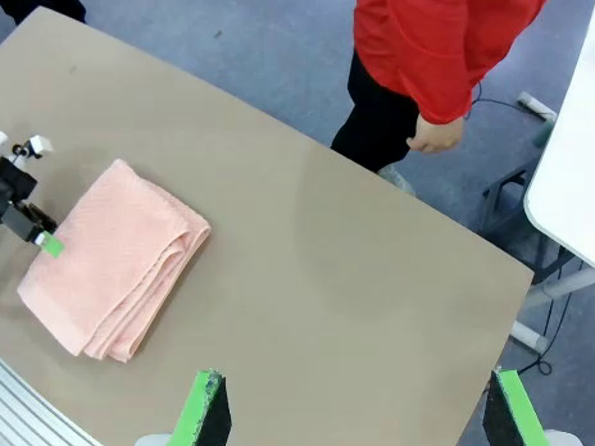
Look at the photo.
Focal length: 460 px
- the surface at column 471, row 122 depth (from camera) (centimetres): 186.2
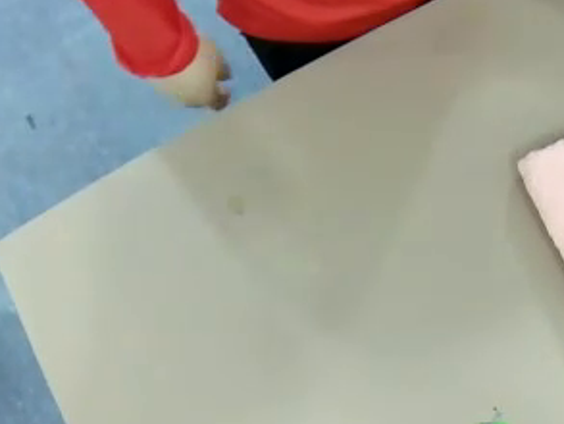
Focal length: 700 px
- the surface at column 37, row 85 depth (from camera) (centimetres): 177.9
